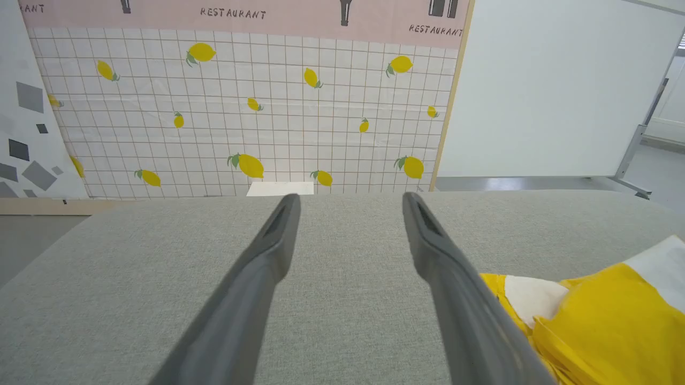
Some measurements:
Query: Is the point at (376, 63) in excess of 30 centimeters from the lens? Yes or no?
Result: Yes.
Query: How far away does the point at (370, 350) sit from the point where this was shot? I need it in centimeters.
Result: About 20.2 centimeters.
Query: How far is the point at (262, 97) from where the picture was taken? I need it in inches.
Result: About 31.8 inches.
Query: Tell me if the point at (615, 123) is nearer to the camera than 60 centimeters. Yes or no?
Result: No.
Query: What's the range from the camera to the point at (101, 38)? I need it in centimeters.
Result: About 68.5 centimeters.
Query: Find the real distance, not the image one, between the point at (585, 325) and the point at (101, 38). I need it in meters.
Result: About 1.112 meters.
